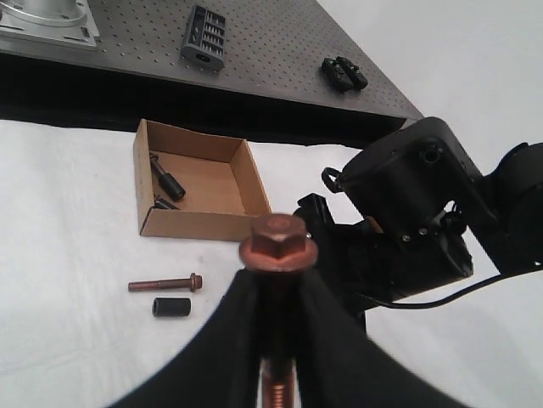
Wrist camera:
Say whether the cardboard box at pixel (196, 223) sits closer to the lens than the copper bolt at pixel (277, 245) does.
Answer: No.
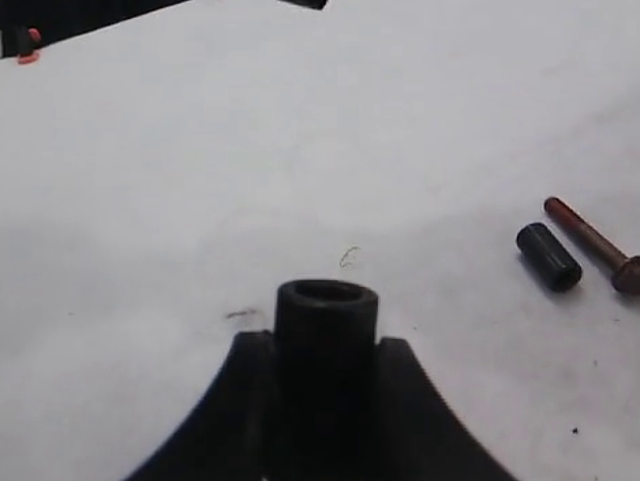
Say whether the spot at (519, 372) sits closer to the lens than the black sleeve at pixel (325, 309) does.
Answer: No.
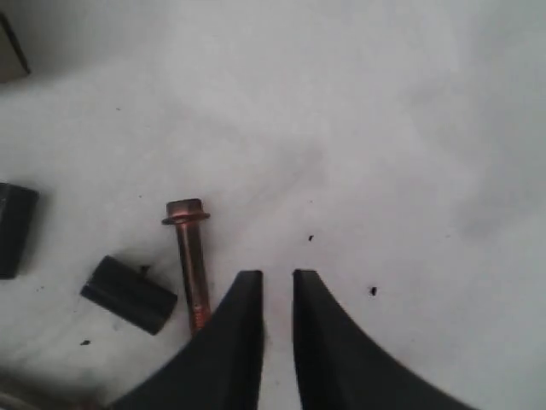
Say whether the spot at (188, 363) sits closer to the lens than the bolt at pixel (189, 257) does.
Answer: Yes.
